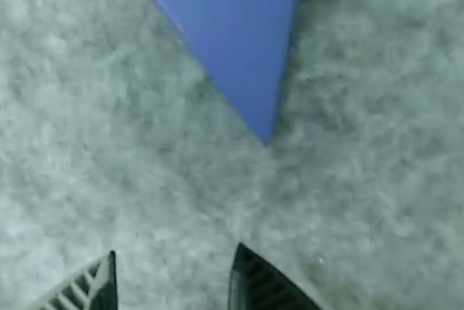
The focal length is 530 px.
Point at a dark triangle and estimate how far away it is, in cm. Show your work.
Pixel: (237, 4)
Edge pixels: (163, 10), (292, 33)
Size in the image = √((292 − 163)² + (33 − 10)²) = 131 px
True size ≈ 2.8 cm
Depth = focal length × true size / size in the image = 530 × 2.8 / 131 = 11.3 cm
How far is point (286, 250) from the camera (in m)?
0.139
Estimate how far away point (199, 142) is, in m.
0.130
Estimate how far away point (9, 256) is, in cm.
13.9
